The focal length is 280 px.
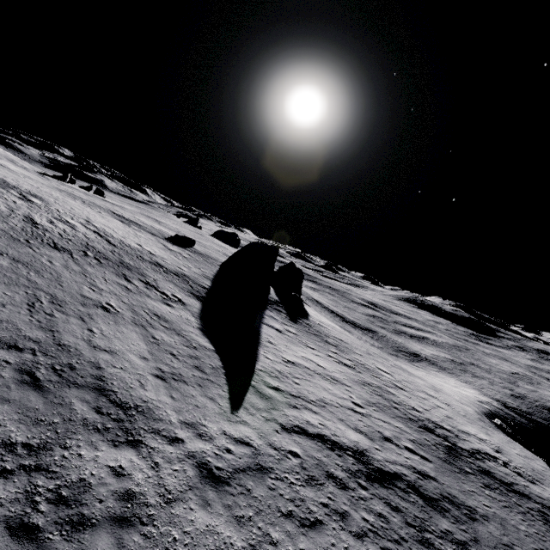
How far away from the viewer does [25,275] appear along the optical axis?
482 inches

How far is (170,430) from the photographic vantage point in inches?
356

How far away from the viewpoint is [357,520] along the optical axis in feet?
28.6

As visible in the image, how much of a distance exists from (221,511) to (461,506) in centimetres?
1099

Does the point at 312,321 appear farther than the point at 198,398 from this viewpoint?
Yes

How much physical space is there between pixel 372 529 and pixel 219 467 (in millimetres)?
5190

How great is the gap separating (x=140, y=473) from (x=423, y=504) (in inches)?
420

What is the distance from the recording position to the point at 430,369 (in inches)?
2704

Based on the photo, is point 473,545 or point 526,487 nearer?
point 473,545

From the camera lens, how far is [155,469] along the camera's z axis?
294 inches

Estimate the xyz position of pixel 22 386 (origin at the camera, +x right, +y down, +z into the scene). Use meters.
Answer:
(-7.13, 3.14, 7.77)

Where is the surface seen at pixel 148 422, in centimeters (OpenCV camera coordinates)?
(-408, 475, 886)

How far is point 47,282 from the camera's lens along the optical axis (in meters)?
12.7

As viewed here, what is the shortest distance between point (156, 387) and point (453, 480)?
14525 millimetres

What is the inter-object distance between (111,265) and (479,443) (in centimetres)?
2803

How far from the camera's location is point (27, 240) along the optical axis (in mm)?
15180

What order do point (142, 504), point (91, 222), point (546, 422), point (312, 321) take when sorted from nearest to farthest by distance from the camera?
1. point (142, 504)
2. point (91, 222)
3. point (312, 321)
4. point (546, 422)

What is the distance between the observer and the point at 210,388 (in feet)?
39.0

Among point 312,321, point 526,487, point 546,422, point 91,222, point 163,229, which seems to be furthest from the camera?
point 546,422

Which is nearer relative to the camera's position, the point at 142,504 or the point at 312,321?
the point at 142,504

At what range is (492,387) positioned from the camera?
71562 millimetres

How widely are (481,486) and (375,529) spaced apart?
9.32m

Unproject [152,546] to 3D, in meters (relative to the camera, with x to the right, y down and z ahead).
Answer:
(-2.62, 5.80, 5.88)
